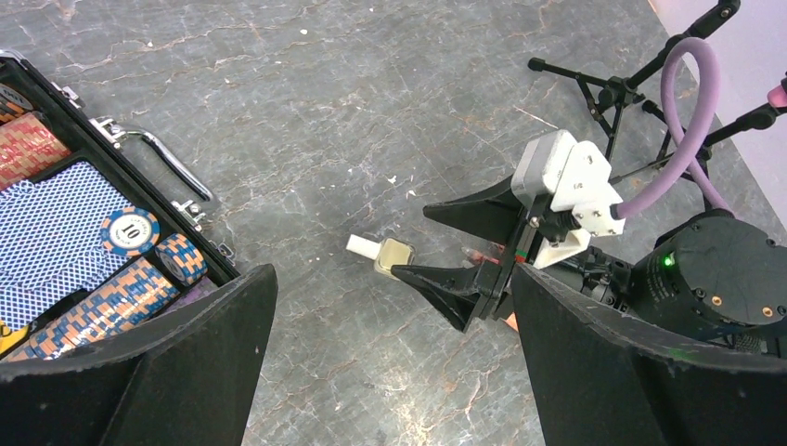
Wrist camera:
remaining TCP advance to the white cap - 14.6 centimeters
left or right from the fingertips to the white cap - Left
distance, fingertips to the small bottle - 23.5 centimeters
